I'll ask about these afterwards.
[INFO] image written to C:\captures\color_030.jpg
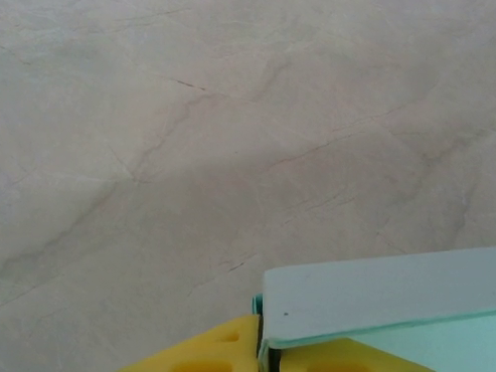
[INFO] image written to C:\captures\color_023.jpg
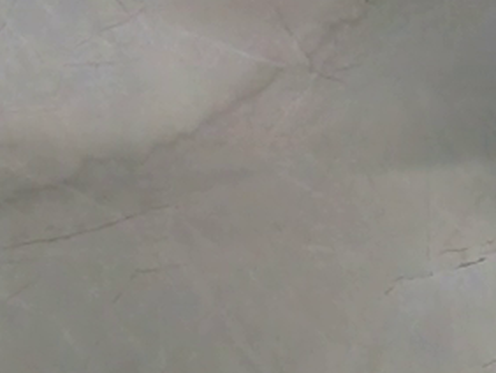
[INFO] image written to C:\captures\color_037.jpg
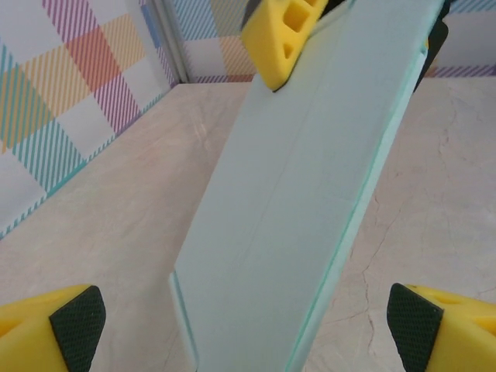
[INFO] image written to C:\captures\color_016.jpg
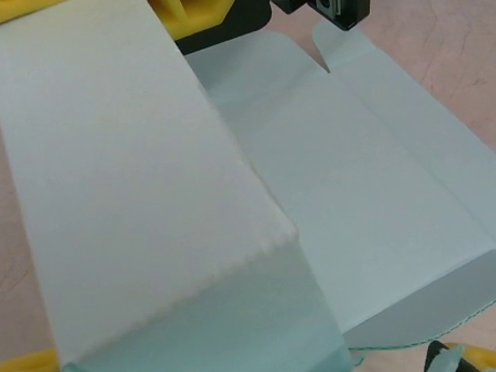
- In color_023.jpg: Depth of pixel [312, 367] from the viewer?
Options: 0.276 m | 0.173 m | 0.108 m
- 0.173 m
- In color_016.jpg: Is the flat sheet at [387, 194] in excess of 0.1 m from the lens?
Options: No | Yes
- Yes
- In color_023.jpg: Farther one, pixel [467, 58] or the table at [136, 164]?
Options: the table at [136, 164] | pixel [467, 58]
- pixel [467, 58]
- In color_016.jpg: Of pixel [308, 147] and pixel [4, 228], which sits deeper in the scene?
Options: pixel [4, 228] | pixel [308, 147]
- pixel [308, 147]
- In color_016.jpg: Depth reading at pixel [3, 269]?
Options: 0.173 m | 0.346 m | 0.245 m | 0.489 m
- 0.173 m
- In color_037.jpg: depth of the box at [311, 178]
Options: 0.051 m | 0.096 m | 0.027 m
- 0.096 m
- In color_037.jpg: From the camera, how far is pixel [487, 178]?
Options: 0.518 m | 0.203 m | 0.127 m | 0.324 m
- 0.324 m
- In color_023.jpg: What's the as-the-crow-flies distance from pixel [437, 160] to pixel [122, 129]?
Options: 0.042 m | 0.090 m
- 0.090 m
